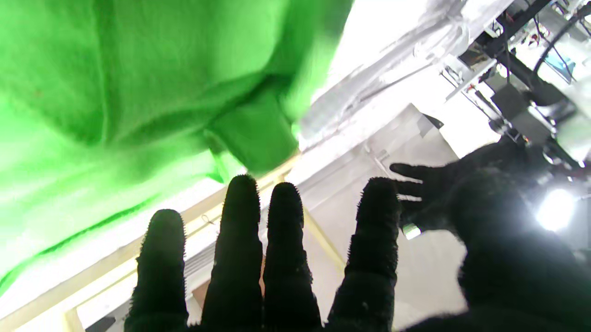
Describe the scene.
Dark, fuzzy fingers reach up from the bottom of a tilted indoor view, with another dark hand behind them. A large piece of bright cloth fills the upper left, and there is cluttered equipment with cables at the upper right. A bright light glows near the right edge.
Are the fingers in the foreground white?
No, the fingers in the foreground are black and look fuzzy.
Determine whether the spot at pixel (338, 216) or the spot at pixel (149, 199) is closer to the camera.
the spot at pixel (149, 199)
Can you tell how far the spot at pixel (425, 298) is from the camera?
640 millimeters
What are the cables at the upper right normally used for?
Carrying power or signals.
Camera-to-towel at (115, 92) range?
93 millimeters
